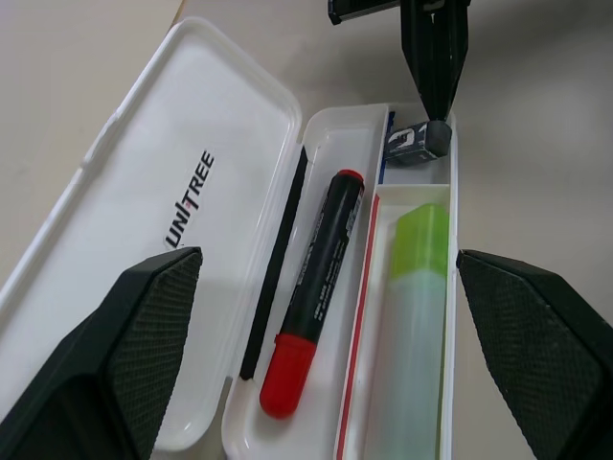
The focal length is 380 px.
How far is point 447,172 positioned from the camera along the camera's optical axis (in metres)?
0.171

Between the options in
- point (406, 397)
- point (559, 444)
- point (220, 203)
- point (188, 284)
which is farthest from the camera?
point (220, 203)

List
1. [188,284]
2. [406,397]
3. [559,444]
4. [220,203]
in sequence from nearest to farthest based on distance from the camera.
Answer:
[559,444]
[188,284]
[406,397]
[220,203]

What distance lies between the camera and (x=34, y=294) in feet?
0.353

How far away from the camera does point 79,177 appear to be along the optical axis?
0.120 meters

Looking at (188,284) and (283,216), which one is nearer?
(188,284)

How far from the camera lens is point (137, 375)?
0.208ft

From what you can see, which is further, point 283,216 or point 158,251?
point 283,216

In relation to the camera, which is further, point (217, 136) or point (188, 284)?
point (217, 136)

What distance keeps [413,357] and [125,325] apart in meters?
0.101

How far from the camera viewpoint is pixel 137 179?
0.450 feet

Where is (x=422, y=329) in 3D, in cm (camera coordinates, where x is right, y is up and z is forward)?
(4.2, -3.6, 13.5)

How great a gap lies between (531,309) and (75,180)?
0.131 metres

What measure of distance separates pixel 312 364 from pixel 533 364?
96 millimetres

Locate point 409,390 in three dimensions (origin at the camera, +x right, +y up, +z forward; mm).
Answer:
(35, -54, 126)

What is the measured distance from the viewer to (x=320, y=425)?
14.0 cm

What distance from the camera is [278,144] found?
0.198 meters

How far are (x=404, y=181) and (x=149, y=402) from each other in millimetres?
147

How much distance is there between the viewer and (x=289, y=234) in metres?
0.182

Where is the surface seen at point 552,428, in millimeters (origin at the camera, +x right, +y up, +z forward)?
(44, -36, 66)

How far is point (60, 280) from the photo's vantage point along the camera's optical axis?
0.371 ft

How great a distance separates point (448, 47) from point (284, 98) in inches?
3.34

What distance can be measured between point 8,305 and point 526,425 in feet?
0.427
